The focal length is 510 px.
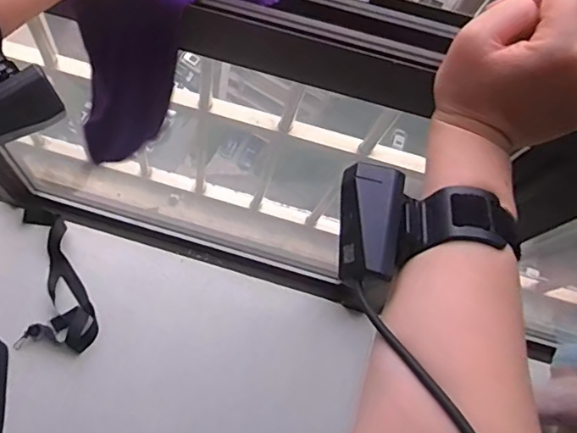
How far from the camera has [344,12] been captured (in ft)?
1.22

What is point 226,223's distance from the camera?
102.3 centimetres

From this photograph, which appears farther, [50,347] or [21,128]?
[50,347]

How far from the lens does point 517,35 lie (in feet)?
1.02

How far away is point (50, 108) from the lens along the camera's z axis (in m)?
0.27

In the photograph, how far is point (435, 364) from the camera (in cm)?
25.9

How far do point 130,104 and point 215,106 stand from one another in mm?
293

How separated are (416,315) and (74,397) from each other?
753 mm

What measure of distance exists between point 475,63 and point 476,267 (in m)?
0.12

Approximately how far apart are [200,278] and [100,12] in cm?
66.4

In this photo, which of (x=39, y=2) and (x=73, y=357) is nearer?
(x=39, y=2)

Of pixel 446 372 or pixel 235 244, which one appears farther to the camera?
pixel 235 244

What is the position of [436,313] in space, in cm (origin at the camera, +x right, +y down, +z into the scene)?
(7.3, 4.8, 27.9)

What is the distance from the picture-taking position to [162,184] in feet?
3.32

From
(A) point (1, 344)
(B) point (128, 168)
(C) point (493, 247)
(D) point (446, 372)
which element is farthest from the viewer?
(B) point (128, 168)

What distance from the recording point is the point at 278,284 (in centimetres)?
95.4

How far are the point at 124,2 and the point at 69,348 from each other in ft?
2.31

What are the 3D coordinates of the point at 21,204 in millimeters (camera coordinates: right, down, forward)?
(-500, -22, 898)

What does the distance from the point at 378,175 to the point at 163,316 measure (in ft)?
2.23

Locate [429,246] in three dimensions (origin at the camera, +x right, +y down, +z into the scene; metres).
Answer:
(0.076, 0.015, 0.301)

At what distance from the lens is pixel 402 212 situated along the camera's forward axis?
0.31 m

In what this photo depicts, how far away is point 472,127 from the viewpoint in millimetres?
332

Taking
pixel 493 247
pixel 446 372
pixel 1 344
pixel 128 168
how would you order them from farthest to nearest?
pixel 128 168
pixel 1 344
pixel 493 247
pixel 446 372
